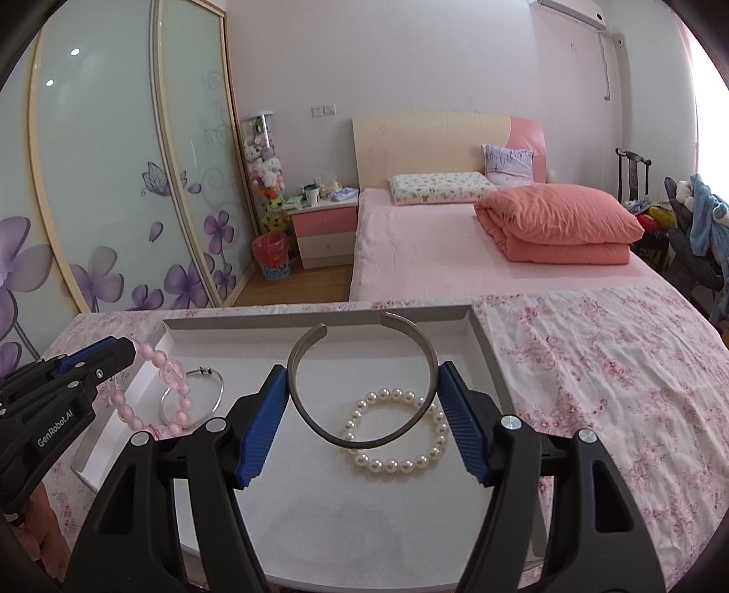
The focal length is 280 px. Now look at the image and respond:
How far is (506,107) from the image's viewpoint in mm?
1576

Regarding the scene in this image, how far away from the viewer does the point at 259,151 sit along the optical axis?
5.469 feet

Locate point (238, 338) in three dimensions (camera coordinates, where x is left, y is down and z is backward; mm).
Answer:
(125, 42, -258)

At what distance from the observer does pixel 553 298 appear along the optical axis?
0.273 meters

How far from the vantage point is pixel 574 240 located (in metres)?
0.810

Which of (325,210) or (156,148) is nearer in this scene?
(156,148)

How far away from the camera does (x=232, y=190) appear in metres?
1.767

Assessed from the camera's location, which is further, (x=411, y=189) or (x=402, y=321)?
(x=411, y=189)

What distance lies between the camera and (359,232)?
4.499 feet

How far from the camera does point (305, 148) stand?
6.057 feet

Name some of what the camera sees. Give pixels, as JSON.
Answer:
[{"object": "pearl bracelet", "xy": [394, 465]}, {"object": "grey cuff bangle", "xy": [318, 426]}]

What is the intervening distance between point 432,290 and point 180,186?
135.0 cm

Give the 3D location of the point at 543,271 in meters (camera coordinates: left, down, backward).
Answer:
(-0.655, -0.089, -0.873)

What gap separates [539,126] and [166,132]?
8.222 feet

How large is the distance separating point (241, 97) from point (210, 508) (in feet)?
7.798

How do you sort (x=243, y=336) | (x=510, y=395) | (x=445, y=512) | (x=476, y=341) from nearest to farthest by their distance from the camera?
1. (x=445, y=512)
2. (x=510, y=395)
3. (x=476, y=341)
4. (x=243, y=336)

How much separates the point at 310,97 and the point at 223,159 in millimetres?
761

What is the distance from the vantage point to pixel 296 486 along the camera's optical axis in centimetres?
14.4
